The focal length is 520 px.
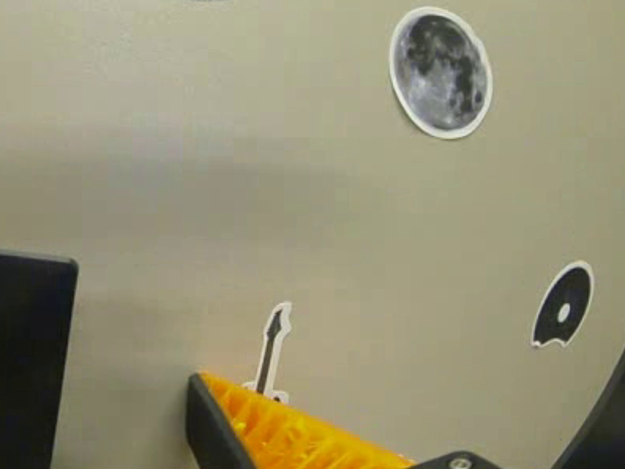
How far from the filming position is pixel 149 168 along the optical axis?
0.435 feet

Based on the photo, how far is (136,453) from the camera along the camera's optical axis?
0.146 meters

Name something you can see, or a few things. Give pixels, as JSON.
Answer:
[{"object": "disc", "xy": [562, 305]}, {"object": "moon", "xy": [442, 75]}, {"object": "small guitar", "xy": [272, 351]}]

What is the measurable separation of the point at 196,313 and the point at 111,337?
2.5 centimetres

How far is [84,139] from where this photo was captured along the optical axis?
0.408 feet

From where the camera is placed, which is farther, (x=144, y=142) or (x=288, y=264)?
(x=288, y=264)

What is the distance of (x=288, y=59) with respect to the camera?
145 mm

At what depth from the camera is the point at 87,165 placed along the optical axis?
0.126 m

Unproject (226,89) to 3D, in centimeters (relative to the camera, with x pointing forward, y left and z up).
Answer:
(13.9, 2.2, 4.6)

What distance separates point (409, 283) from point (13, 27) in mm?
152

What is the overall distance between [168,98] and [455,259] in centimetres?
11.6

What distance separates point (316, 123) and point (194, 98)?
3.7 centimetres

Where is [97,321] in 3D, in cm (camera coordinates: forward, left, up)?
(13.3, 5.8, -2.9)

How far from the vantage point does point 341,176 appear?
0.157 m

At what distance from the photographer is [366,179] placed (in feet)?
0.528

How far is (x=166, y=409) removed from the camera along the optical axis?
147mm

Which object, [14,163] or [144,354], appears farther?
[144,354]
